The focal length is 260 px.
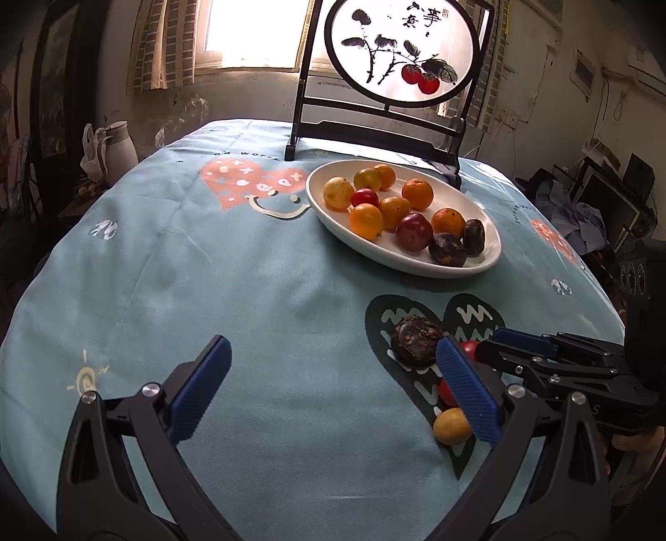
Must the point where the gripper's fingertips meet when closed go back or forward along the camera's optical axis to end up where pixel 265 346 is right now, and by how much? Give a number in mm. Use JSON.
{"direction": "forward", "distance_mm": 33}

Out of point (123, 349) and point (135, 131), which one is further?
point (135, 131)

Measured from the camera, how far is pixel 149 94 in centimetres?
76.1

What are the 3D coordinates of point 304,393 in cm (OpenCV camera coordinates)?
(-1.8, 8.1, 14.5)

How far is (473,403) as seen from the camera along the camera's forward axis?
7.1cm

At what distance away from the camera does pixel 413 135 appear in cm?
104.1

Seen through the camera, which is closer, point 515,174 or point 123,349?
point 123,349

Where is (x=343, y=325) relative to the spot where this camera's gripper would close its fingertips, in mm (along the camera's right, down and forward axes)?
(8, 11, 59)

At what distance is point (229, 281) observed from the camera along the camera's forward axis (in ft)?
0.641

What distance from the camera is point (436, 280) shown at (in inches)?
9.62

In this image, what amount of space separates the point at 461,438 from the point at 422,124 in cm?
52.7

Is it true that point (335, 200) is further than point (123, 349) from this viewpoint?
Yes

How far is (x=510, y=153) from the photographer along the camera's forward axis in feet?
3.411

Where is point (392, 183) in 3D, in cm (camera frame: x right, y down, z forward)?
(8.8, -12.0, 36.3)

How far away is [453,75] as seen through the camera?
1.168 ft

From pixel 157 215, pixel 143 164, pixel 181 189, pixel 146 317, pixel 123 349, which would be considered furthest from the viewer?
pixel 143 164

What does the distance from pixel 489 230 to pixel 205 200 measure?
36.2 centimetres

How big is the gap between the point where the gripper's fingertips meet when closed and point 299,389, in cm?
5.2

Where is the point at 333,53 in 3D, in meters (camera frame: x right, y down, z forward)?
(0.000, -0.402, 0.368)

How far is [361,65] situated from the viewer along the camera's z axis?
0.381 metres

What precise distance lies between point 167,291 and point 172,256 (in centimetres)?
3.8

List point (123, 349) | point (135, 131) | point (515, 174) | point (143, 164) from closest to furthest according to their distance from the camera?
point (123, 349), point (143, 164), point (135, 131), point (515, 174)

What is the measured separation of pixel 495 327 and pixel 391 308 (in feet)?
0.370

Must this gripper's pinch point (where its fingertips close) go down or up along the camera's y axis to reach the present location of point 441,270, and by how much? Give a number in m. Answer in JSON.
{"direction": "up", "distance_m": 0.030}

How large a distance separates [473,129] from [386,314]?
1205mm

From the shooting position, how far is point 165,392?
64mm

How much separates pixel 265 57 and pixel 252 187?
889 millimetres
